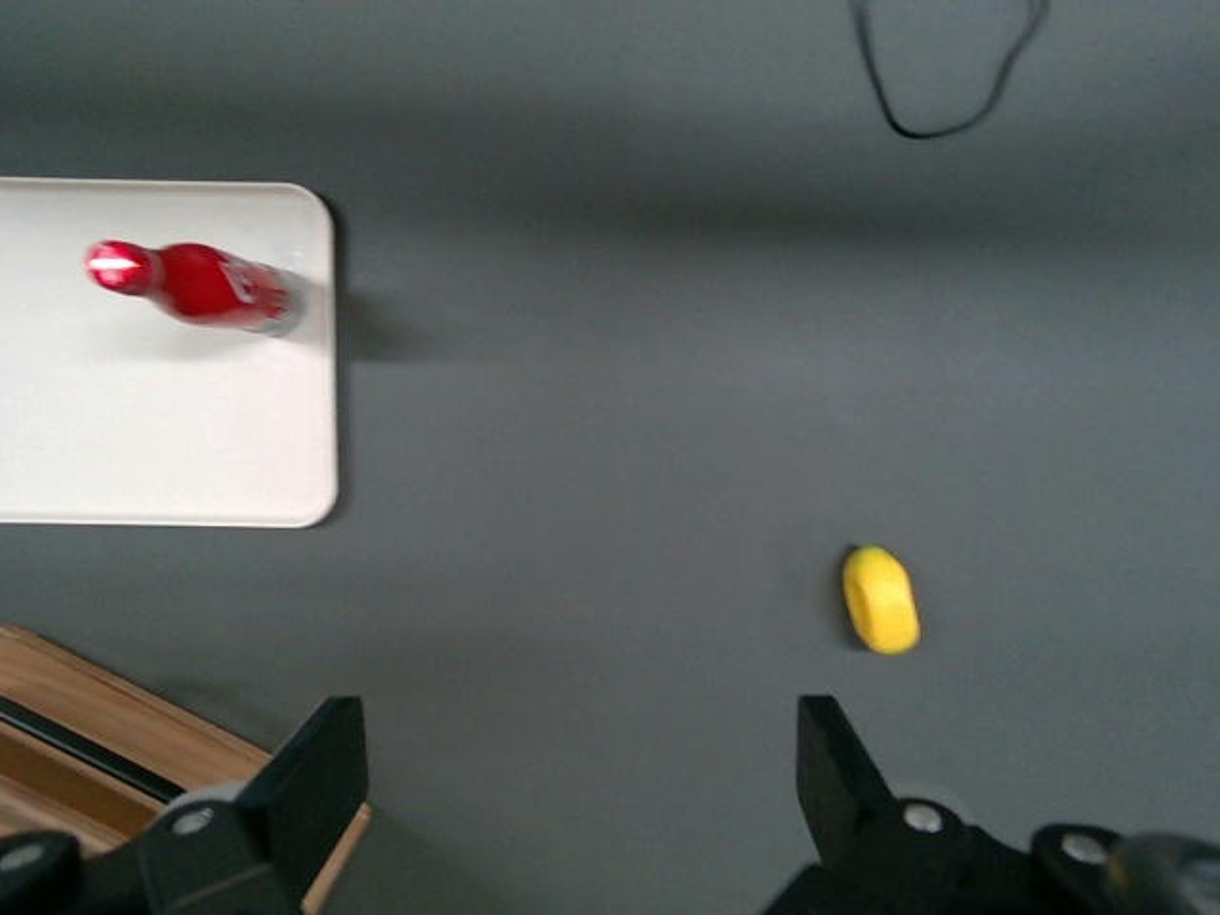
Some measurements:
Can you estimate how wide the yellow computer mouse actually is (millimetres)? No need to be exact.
50
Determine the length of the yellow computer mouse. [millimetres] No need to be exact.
84
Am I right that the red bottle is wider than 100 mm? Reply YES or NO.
NO
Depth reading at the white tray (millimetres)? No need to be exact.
584
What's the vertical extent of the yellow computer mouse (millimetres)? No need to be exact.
56
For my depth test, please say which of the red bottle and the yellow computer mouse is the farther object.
yellow computer mouse
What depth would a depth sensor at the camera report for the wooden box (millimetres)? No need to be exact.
473
